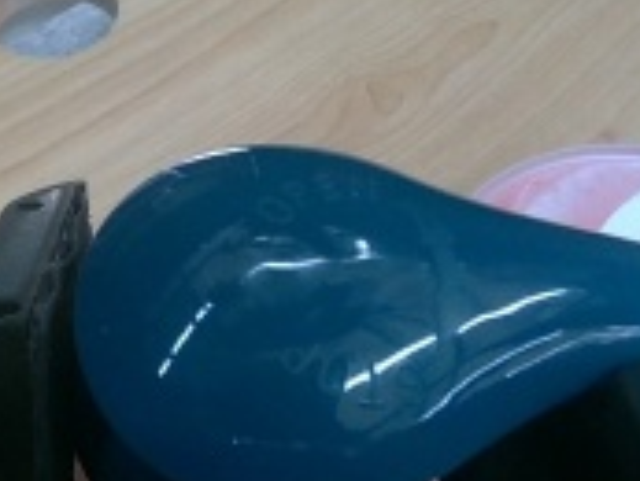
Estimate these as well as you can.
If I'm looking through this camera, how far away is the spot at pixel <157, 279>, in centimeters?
7.4 centimeters
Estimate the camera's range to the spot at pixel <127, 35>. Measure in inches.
11.0 inches
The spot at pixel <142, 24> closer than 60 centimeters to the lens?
Yes
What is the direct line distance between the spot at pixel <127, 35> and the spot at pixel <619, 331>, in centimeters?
23.5 centimeters
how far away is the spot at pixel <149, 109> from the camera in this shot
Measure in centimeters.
26.4 centimeters
